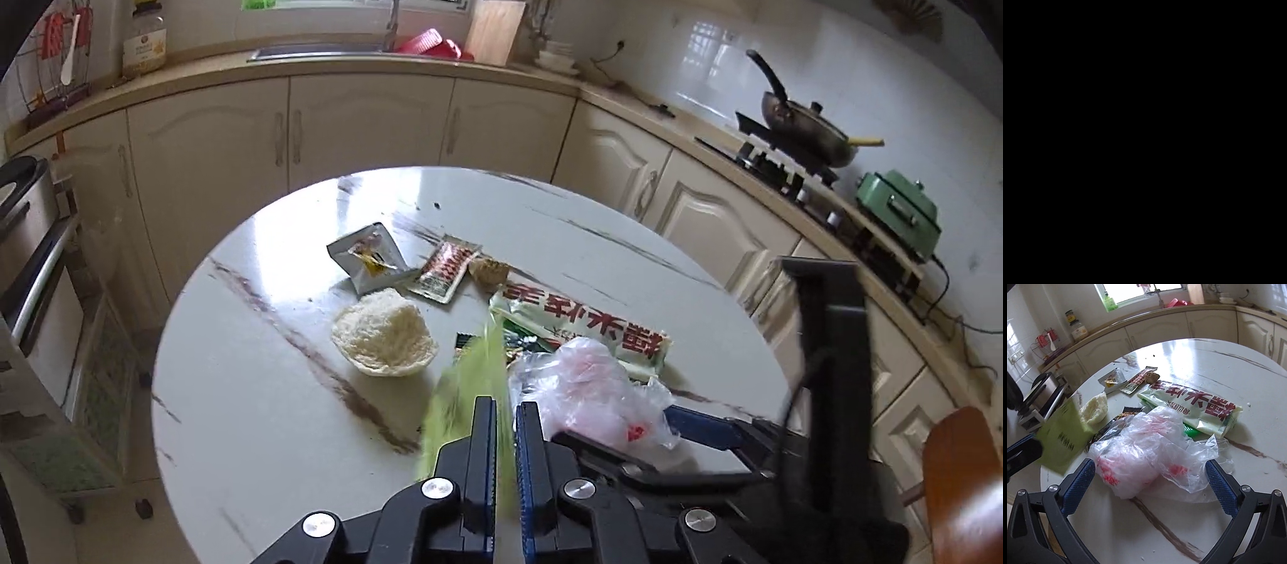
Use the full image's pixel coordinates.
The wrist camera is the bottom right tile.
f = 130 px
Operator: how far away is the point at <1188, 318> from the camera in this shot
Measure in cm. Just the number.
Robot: 64.5
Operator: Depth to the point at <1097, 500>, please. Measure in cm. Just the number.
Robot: 12.9
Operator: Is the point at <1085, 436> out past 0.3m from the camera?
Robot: nope
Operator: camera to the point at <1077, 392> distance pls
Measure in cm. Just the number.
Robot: 34.0
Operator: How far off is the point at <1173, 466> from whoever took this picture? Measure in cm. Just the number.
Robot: 10.2
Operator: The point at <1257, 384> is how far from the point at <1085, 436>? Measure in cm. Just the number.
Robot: 27.7
